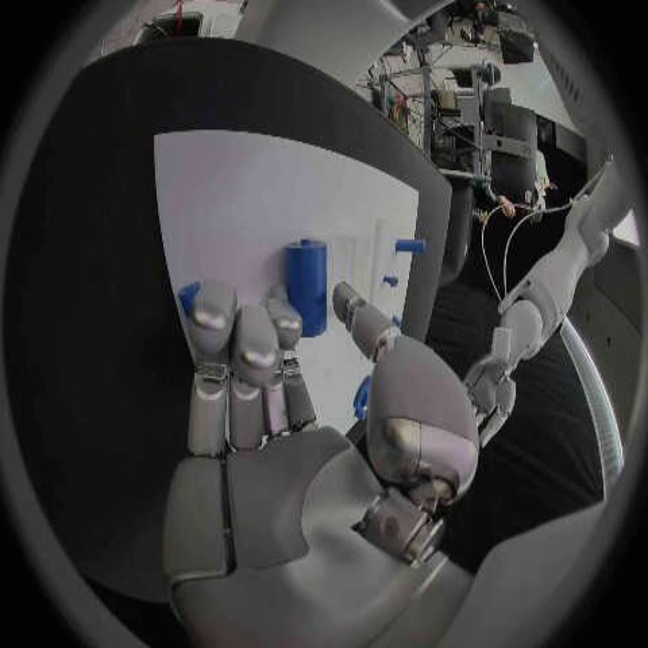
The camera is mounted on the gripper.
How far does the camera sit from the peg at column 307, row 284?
132mm
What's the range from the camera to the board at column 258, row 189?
111mm
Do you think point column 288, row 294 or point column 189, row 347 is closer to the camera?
point column 189, row 347
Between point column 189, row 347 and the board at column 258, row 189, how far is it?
103mm
